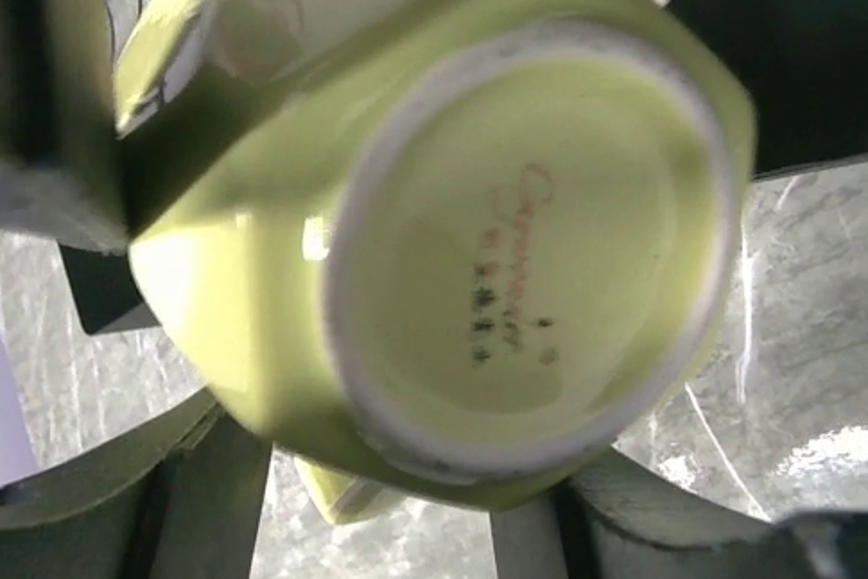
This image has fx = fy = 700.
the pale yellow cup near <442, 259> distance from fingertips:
3.4 inches
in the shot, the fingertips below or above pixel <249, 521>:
above
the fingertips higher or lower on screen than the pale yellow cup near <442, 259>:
lower
